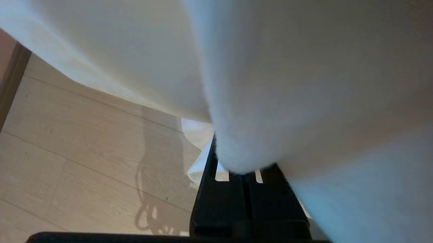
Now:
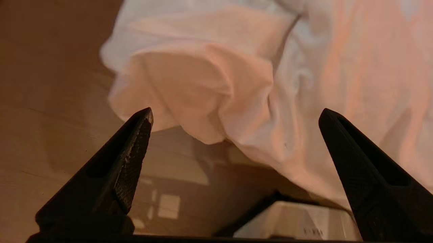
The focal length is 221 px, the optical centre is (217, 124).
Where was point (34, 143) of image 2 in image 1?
[82, 132]
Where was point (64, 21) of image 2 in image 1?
out of view
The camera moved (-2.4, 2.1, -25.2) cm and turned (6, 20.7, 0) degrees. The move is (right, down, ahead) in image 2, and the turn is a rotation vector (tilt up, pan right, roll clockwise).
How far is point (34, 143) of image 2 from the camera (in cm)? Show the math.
In image 1: (82, 132)
Lens distortion: small
Without the rotation = (82, 132) rotated by (-6, -20.7, 0) degrees = (-70, 163)
Disparity in x = -70 - 34 = -104 px
Pixels from centre = -70 - 217 = -287 px
Depth = (focal length * move right - pixels from centre * move ahead) / disparity = (221 * (-2.4) - (-287) * (-25.2)) / (-104) = (-530.4 - 7232.4) / (-104) = -7762.8 / (-104) = 74.6 cm
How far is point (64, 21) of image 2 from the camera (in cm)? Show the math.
In image 1: out of view, so can't triangulate
Depth by eye ≈ 77.6 cm
